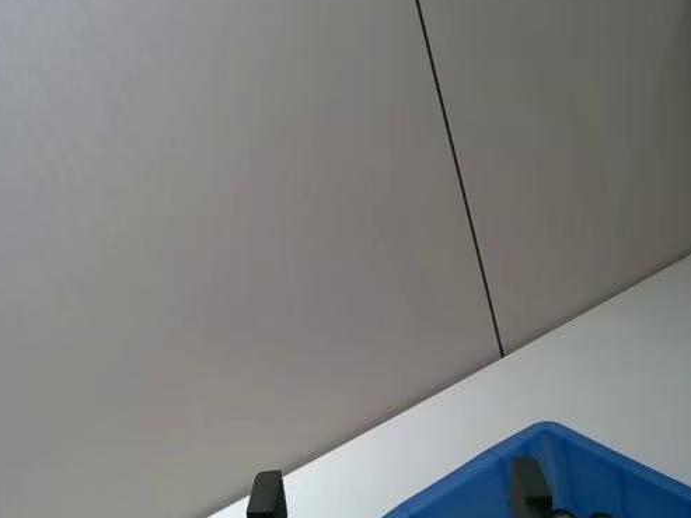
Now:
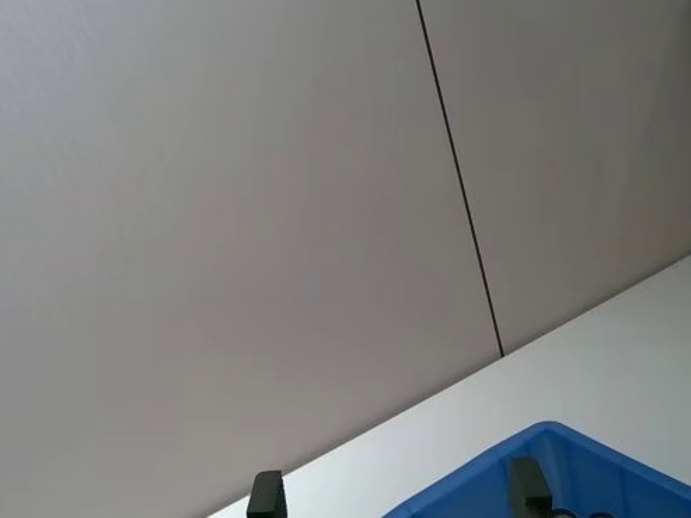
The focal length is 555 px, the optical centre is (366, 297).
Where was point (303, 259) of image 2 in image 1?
[303, 260]
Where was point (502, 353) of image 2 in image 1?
[502, 353]
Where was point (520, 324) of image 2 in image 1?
[520, 324]
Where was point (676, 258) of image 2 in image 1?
[676, 258]
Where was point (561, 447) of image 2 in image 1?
[560, 447]
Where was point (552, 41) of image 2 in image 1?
[552, 41]
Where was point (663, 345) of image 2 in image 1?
[663, 345]
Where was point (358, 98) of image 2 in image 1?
[357, 99]
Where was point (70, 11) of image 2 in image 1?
[70, 12]
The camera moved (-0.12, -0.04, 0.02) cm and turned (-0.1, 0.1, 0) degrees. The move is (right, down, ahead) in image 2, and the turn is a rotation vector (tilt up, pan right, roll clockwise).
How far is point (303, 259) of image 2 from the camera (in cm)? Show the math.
In image 1: (303, 260)
Lens distortion: small
Without the rotation = (303, 260) rotated by (0.1, -0.1, 0) degrees = (302, 259)
Disparity in x = 302 − 303 = -1 px, too small to triangulate
Depth by eye ≈ 53.2 cm
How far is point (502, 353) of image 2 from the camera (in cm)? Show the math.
In image 1: (502, 353)
Lens distortion: small
Without the rotation = (502, 353) rotated by (0.1, -0.1, 0) degrees = (501, 352)
Disparity in x = 501 − 502 = -1 px, too small to triangulate
Depth by eye ≈ 66.4 cm
